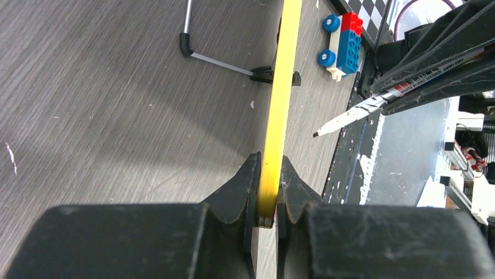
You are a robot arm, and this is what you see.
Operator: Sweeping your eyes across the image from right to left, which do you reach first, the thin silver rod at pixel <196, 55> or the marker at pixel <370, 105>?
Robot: The marker
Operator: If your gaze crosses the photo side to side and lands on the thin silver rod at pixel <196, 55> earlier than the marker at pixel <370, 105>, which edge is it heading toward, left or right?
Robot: Right
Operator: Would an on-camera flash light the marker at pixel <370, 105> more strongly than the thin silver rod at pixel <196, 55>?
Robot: Yes
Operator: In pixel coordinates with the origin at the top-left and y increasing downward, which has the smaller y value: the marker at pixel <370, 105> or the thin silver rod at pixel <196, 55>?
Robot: The thin silver rod
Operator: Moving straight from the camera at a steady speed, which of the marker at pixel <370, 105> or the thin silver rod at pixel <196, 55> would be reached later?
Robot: The thin silver rod
